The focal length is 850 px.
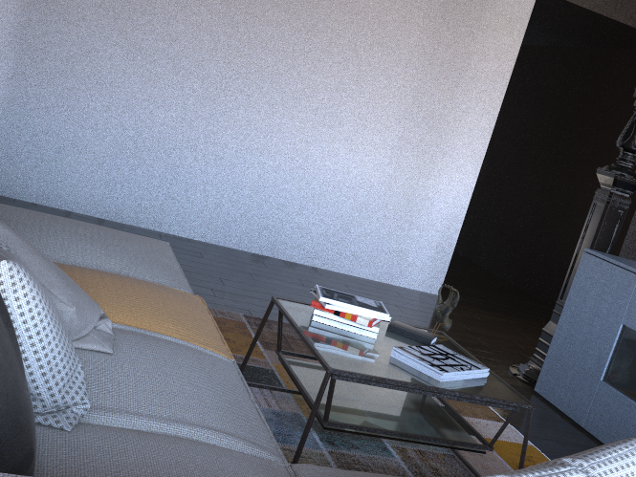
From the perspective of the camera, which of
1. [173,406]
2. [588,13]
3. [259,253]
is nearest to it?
[173,406]

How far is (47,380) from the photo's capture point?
5.43 feet

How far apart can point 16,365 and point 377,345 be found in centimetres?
169

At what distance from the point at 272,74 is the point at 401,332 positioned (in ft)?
10.4

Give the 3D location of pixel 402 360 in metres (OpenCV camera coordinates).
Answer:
(0.29, 0.42, 2.86)

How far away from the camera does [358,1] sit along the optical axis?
5991mm

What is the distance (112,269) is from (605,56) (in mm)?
6161

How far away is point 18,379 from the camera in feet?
4.72

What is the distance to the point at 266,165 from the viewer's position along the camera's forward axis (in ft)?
19.9

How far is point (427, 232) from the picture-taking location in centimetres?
654

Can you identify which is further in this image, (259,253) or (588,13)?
(588,13)

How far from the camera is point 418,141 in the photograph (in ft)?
20.8

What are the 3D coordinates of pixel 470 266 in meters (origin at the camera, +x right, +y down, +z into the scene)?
(1.61, 0.29, 8.94)

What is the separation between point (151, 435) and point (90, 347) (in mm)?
405

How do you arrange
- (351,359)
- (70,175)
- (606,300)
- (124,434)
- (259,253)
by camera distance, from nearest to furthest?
1. (124,434)
2. (351,359)
3. (606,300)
4. (70,175)
5. (259,253)

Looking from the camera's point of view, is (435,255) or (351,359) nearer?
(351,359)

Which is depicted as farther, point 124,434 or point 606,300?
point 606,300

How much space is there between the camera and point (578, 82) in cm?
826

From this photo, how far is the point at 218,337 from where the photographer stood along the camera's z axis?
269cm

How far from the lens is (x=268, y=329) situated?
4280mm

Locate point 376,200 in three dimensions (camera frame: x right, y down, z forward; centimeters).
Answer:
(44, -28, 636)

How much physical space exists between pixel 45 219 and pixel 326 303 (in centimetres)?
123

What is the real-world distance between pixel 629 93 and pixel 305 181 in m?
3.23
